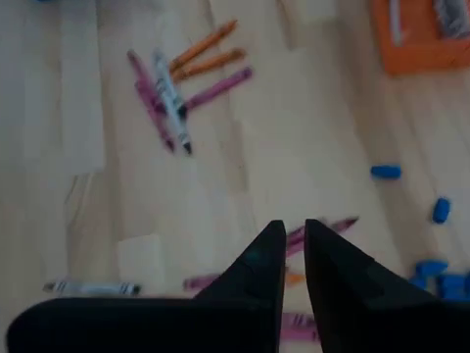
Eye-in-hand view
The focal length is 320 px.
What forward advance puts the fingertips level with the magenta crayons at pixel [345, 225]? Report lengths in cm. Answer in JSON. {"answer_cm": 15.2}
Should the end effector go left or right so it's aligned with the magenta crayons at pixel [345, 225]? Answer in JSON. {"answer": "right"}
